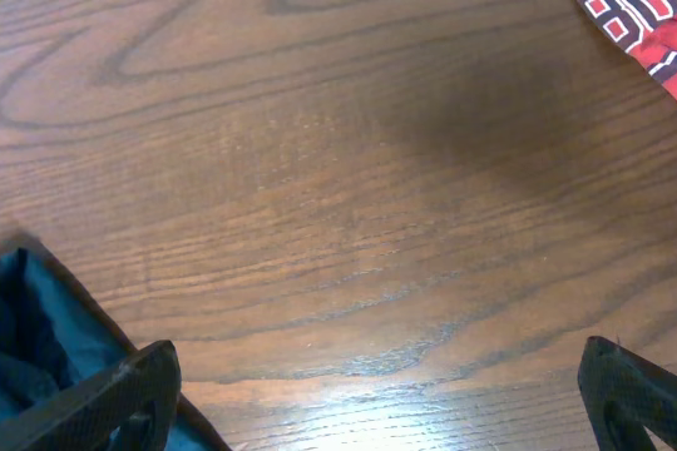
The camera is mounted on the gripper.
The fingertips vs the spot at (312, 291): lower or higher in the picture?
lower
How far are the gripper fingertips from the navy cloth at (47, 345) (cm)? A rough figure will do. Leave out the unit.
29
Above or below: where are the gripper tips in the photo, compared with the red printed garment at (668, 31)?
below
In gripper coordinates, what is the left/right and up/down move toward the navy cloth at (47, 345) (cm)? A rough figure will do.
22 to the left; 12 down
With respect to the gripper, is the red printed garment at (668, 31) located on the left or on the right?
right
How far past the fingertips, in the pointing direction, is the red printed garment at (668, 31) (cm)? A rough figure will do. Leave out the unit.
15
